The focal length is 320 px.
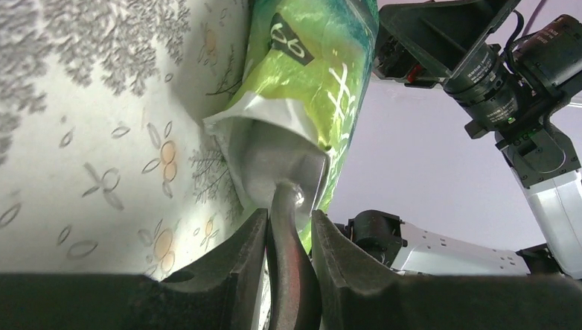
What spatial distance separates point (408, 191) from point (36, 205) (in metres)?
0.808

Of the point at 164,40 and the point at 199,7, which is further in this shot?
the point at 199,7

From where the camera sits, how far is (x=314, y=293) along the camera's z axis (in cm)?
10.1

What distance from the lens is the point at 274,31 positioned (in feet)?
0.510

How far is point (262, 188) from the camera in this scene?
0.524ft

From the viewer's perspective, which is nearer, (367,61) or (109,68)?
(109,68)

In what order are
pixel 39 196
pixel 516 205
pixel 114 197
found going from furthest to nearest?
pixel 516 205, pixel 114 197, pixel 39 196

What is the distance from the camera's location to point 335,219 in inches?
34.23

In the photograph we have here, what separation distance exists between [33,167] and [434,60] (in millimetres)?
284

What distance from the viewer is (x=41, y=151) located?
0.074m

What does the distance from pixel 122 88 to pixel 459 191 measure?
0.815 m

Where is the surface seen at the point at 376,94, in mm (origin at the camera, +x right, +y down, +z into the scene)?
(194, -159, 721)

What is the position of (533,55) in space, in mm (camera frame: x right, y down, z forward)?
(247, -112, 322)

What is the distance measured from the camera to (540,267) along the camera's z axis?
466 mm

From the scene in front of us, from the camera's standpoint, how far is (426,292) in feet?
0.105

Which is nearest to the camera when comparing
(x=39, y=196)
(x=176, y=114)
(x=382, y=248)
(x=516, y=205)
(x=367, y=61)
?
(x=39, y=196)

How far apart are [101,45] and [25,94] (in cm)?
2.6

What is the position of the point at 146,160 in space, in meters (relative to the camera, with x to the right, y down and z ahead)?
(-0.051, -0.002, 0.112)

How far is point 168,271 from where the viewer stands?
13.2cm

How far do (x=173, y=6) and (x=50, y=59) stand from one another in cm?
5.8

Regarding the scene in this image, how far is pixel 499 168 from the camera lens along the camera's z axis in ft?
2.385

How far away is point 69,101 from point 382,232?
0.449 metres

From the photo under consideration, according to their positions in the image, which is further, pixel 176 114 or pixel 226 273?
pixel 176 114
